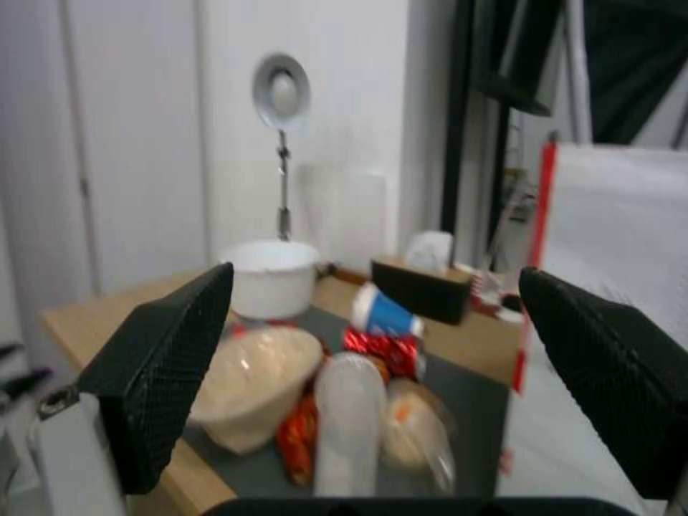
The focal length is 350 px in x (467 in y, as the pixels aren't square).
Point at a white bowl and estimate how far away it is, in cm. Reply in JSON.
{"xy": [259, 371], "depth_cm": 51.9}
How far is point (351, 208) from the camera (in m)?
0.964
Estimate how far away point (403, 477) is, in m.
0.402
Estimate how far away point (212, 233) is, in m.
1.513
